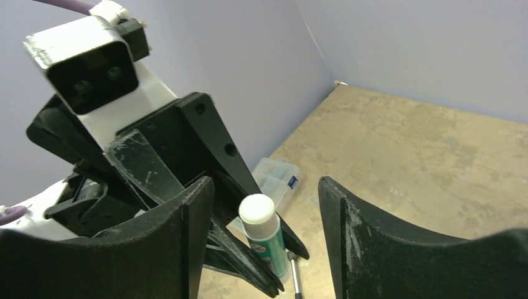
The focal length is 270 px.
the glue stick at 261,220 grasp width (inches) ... 0.7
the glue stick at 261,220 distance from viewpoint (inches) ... 5.3
